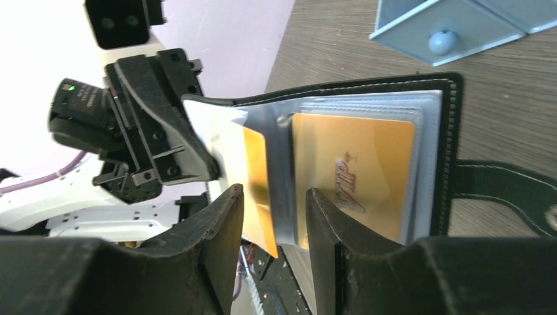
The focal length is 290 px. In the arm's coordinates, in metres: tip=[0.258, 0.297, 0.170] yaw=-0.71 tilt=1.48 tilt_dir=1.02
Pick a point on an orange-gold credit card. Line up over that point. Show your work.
Orange-gold credit card: pixel (353, 151)
Going straight down, the gripper lands at: (274, 190)
Offset right in the picture ≈ 0.049 m
Offset up in the picture ≈ 0.001 m
Picture right, in the arm's axes = (cos(yaw), sin(yaw)) = (cos(-0.71), sin(-0.71)) = (0.758, -0.652)
Picture up, in the arm's axes = (-sin(yaw), cos(yaw)) = (0.652, 0.758)
Move = offset right * picture right + offset up * picture up = 0.049 * (0.758, -0.652) + 0.001 * (0.652, 0.758) = (0.038, -0.031) m
Goal = tip + move = (0.258, 0.297) + (0.038, -0.031) = (0.296, 0.266) m
Distance to move = sqrt(0.038^2 + (-0.031)^2) = 0.049 m
Lined up before the move (within 0.02 m)? 0.049 >= 0.02, so no
